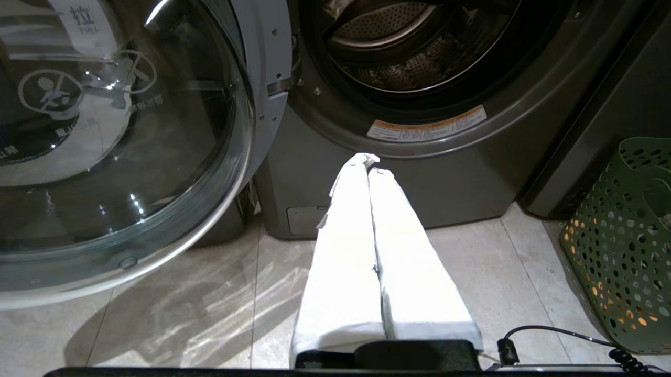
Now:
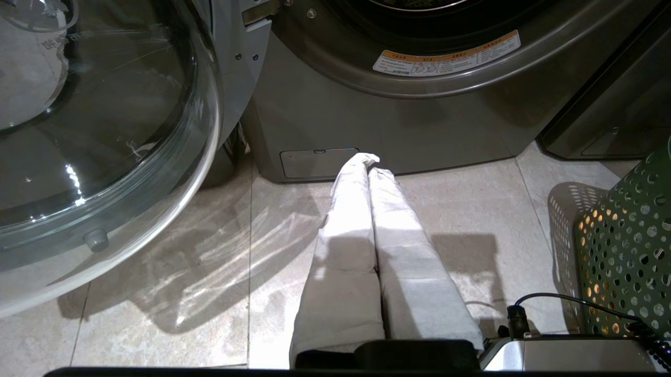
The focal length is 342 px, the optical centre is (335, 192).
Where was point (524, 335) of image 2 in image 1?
[514, 364]
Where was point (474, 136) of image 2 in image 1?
[458, 195]
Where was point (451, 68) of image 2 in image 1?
[431, 135]
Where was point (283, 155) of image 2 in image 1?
[289, 211]
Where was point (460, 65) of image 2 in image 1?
[438, 132]
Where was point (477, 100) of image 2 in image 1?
[456, 162]
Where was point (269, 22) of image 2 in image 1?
[286, 93]
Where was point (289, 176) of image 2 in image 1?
[294, 232]
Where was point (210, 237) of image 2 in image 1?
[218, 290]
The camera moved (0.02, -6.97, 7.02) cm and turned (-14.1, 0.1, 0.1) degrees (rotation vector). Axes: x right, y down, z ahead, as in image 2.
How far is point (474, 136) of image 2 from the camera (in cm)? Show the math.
Match in image 1: (458, 195)
Lens distortion: small
Without the rotation = (458, 195) rotated by (14.1, -0.1, -0.1) degrees = (461, 109)
Shift in y = 109 - 136 = -27 px
Pixels from centre = 109 - 192 = -83 px
Depth = (focal length * move down - pixels from centre * move ahead) / shift = (342 * (-6.97) - (-83) * 7.02) / (-27) = (-2383.74 - (-582.66)) / (-27) = -1801.08 / (-27) = 66.7 cm
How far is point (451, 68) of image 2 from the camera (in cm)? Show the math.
Match in image 1: (431, 135)
Lens distortion: small
Without the rotation = (431, 135) rotated by (14.1, -0.1, -0.1) degrees = (437, 43)
Shift in y = 43 - 68 = -25 px
Pixels from centre = 43 - 192 = -149 px
Depth = (focal length * move down - pixels from centre * move ahead) / shift = (342 * (-6.97) - (-149) * 7.02) / (-25) = (-2383.74 - (-1045.98)) / (-25) = -1337.76 / (-25) = 53.5 cm
